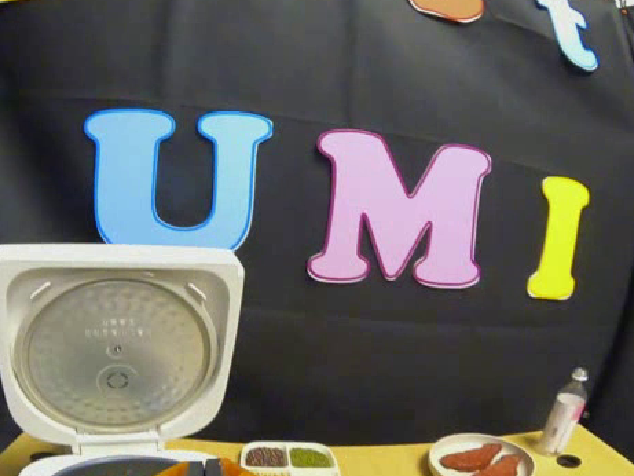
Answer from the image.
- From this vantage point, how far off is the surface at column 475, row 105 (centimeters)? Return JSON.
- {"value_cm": 80.7}
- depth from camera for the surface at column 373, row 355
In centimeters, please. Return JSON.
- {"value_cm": 79.1}
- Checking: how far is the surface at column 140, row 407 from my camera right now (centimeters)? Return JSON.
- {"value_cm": 40.3}
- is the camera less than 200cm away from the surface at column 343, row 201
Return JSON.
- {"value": true}
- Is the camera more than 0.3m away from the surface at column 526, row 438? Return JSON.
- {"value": true}
